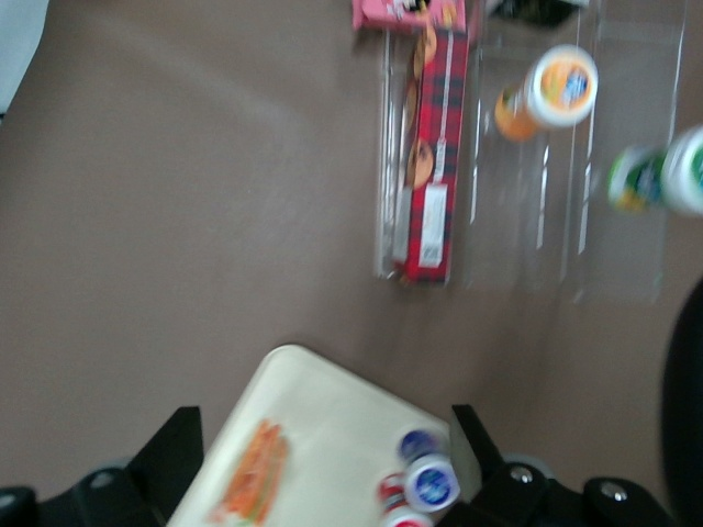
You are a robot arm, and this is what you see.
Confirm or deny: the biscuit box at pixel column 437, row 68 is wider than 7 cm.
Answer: no
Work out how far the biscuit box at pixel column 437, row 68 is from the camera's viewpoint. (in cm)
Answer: 38.3 cm
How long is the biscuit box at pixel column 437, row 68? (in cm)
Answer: 23.2 cm
